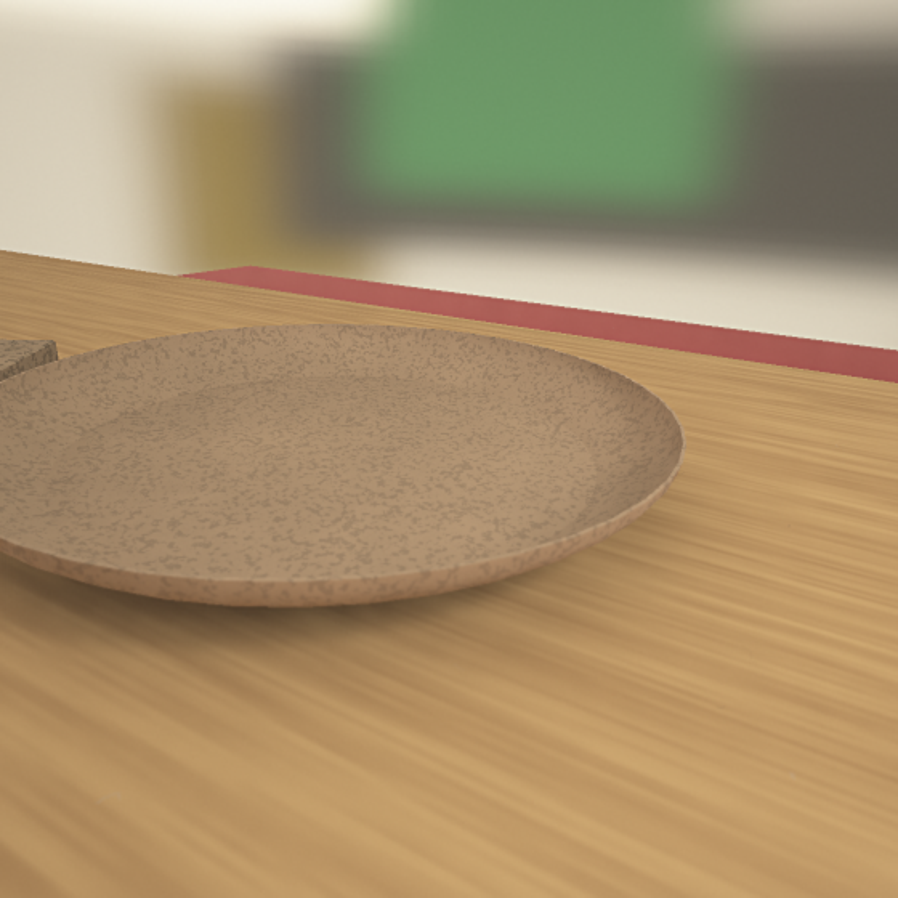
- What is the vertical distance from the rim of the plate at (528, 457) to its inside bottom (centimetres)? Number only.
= 2.3
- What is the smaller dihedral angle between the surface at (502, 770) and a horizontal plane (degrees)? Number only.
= 0
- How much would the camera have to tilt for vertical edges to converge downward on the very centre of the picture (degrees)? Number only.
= 68
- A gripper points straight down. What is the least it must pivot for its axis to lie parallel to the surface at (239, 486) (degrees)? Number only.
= 90
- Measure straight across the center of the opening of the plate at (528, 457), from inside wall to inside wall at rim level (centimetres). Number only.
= 26.9
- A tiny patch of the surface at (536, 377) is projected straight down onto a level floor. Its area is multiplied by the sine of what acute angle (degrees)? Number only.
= 56
